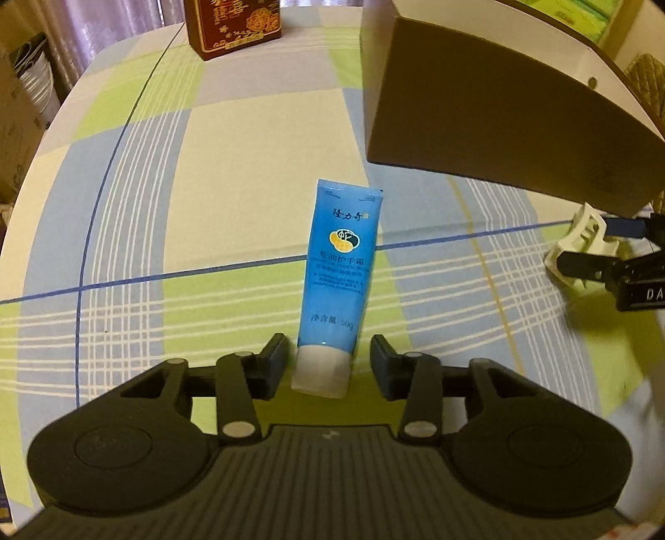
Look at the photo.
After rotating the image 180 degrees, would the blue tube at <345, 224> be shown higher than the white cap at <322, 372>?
No.
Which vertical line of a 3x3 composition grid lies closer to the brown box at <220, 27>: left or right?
Left.
